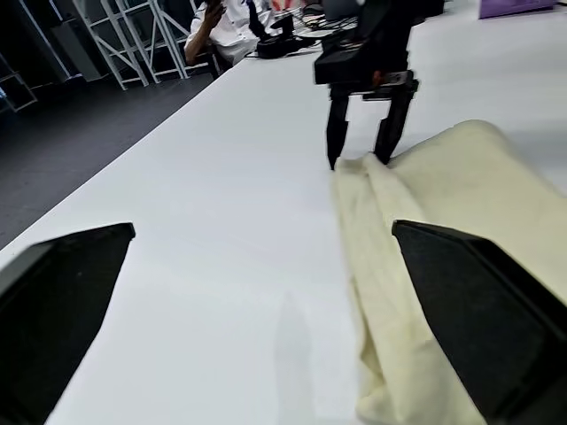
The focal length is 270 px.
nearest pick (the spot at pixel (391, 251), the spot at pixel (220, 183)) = spot at pixel (391, 251)
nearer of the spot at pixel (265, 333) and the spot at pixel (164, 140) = spot at pixel (265, 333)
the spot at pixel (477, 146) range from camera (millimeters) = 258
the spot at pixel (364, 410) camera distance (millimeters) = 144
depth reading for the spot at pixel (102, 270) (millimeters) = 80
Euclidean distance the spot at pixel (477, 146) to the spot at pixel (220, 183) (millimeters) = 298
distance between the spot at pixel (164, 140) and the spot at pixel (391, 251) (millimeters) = 488
